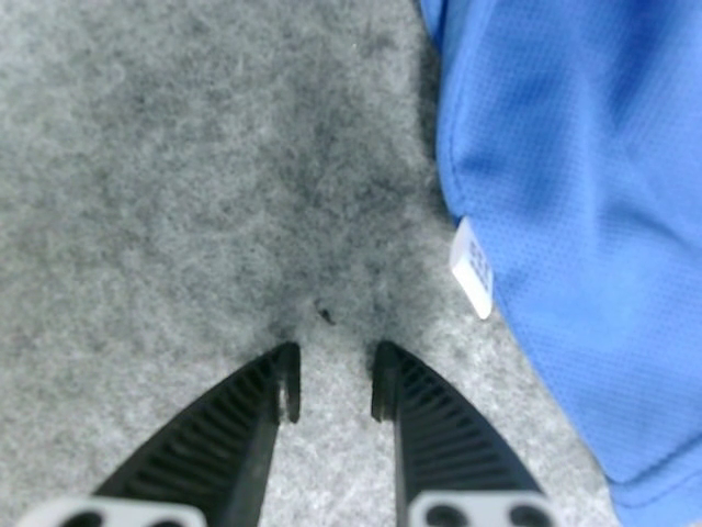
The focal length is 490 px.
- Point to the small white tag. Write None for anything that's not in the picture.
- x=472, y=267
